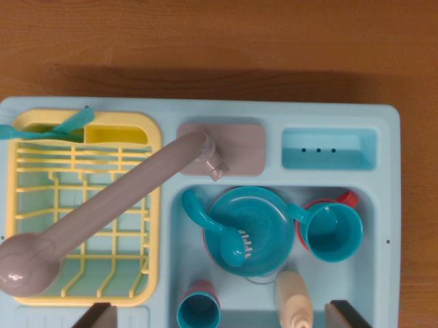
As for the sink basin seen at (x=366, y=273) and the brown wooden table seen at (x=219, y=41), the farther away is the brown wooden table.
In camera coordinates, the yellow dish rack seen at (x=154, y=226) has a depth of 39.6 centimetres.
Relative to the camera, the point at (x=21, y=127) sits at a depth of 40.1 centimetres.
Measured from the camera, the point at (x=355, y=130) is 41.7 centimetres away.
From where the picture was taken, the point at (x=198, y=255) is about 46.2 centimetres away.
